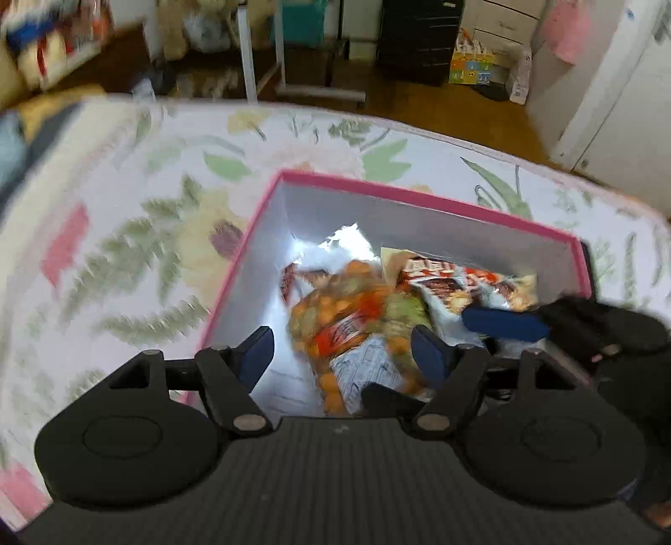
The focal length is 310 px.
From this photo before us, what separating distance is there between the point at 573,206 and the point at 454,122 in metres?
0.961

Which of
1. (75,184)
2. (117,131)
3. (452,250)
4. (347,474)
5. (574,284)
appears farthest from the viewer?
(117,131)

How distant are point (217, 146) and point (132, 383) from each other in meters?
0.424

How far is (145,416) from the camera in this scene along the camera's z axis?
53mm

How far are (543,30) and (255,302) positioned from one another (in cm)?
175.3

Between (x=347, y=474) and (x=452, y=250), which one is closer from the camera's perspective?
(x=347, y=474)

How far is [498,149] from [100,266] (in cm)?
135.2

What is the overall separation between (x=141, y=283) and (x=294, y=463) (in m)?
0.336

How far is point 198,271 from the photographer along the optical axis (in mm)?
318

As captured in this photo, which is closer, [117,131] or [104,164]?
[104,164]

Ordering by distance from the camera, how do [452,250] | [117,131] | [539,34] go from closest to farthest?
[452,250] < [117,131] < [539,34]

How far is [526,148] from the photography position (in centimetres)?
116.2

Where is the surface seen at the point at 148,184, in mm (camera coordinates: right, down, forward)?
(-278, -110, 387)

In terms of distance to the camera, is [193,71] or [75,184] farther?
[193,71]

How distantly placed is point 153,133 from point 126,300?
32.9cm

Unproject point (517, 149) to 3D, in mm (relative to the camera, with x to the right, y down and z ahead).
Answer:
(779, -480, 1151)

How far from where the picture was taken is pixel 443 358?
3.99 inches

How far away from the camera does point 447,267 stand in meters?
0.253

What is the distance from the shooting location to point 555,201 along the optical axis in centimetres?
39.4

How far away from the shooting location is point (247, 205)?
1.202 ft

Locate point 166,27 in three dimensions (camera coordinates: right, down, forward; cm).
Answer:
(-86.9, -117.4, 106.5)

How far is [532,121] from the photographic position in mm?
1282

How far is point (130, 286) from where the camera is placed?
303 mm
